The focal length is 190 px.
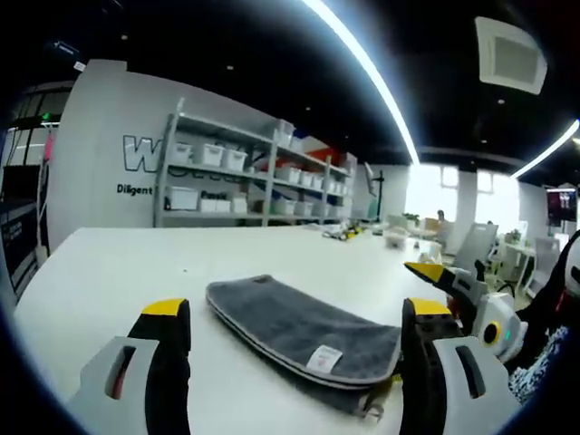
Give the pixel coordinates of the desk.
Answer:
(109, 262)

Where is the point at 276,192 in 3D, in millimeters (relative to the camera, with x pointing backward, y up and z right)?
(-3763, 471, -329)

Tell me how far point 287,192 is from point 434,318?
3972mm

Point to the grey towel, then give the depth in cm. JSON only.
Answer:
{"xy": [299, 324], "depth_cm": 26.7}

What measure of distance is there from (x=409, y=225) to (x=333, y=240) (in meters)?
2.283

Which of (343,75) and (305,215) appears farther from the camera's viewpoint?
(305,215)

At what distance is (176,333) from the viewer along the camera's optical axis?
68 mm

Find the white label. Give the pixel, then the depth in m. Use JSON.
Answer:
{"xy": [323, 359], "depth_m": 0.176}

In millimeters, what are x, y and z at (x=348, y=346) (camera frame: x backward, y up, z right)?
(-213, -178, 75)

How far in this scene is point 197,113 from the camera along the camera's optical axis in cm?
228.8

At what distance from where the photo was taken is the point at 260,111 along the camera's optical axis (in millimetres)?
3169

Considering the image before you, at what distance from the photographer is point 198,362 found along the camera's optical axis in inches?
6.76

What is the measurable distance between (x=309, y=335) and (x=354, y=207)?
6080 mm

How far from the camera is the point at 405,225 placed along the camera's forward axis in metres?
2.632

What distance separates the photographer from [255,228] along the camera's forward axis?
1250mm

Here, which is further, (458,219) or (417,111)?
(458,219)

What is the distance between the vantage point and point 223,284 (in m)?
0.339

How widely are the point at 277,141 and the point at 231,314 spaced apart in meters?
2.836

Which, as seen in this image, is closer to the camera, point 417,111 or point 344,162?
point 417,111

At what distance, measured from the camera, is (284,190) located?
12.841 ft
